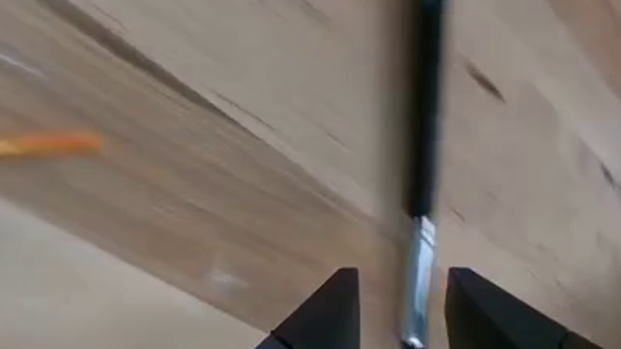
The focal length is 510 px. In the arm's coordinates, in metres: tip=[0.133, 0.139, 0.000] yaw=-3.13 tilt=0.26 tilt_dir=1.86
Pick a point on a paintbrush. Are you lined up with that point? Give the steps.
Paintbrush: pixel (422, 71)
Where the gripper would land: (401, 242)
Error right in the image ≈ 0.001 m
Error up in the image ≈ 0.041 m
Image right, in the arm's axes = (cos(yaw), sin(yaw)) = (cos(-3.13), sin(-3.13)) = (-1.000, -0.012)
Image up, in the arm's axes = (-sin(yaw), cos(yaw)) = (0.012, -1.000)
Move = error right × image right + error up × image up = 0.001 × (-1.000, -0.012) + 0.041 × (0.012, -1.000) = (-0.001, -0.041) m
Target = tip + move = (0.133, 0.139) + (-0.001, -0.041) = (0.132, 0.098) m
Length of the move = √((-0.001)² + (-0.041)²) = 0.041 m
Lined up (within 0.02 m)? 0.041 ≥ 0.02, so no
